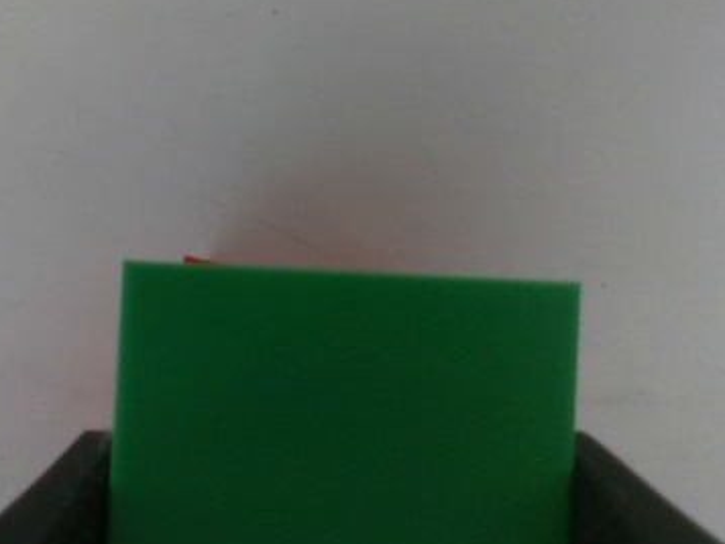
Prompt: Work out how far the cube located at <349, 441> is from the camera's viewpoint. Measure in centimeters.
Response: Around 10.6 cm

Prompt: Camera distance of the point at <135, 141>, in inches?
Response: Around 7.7 in

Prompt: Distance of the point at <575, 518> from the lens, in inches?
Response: Around 4.1 in

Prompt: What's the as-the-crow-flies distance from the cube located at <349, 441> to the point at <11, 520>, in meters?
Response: Around 0.038 m

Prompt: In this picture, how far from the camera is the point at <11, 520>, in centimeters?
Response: Around 8.8 cm

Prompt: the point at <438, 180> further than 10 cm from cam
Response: Yes

